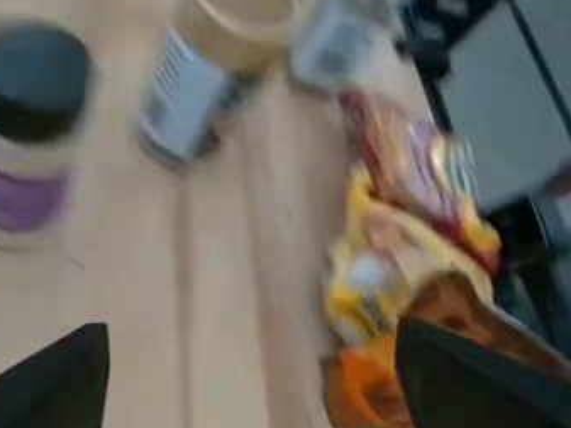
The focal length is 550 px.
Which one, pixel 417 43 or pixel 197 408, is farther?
pixel 417 43

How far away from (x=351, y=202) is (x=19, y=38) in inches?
7.86

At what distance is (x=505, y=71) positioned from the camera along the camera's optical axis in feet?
7.756

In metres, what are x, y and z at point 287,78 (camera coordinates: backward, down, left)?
(-0.426, -0.102, 0.001)

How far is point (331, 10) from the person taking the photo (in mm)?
379

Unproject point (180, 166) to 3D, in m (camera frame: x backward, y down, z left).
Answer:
(-0.330, -0.029, 0.064)

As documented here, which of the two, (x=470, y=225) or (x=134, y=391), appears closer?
(x=134, y=391)

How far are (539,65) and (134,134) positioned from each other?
2.524 m

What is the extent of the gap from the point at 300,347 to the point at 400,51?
12.27 inches

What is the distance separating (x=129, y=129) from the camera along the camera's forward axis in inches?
13.10

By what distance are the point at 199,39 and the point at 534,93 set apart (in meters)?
2.384

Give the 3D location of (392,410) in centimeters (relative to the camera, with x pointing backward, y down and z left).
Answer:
(-27.2, 9.5, -5.1)

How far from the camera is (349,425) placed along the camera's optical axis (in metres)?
0.288

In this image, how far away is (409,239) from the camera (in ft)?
0.975

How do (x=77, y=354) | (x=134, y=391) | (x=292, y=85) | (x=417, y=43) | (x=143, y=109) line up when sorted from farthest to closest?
1. (x=417, y=43)
2. (x=292, y=85)
3. (x=143, y=109)
4. (x=134, y=391)
5. (x=77, y=354)

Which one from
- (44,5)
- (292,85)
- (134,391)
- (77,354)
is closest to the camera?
(77,354)

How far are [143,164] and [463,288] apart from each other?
0.190 metres

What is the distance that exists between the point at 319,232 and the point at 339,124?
0.341ft

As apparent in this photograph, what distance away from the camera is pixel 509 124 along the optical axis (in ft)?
7.148

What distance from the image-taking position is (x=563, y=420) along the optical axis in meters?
0.070

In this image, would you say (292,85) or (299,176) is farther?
(292,85)

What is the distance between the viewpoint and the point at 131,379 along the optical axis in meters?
0.257

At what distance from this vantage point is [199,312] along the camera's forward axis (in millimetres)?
293
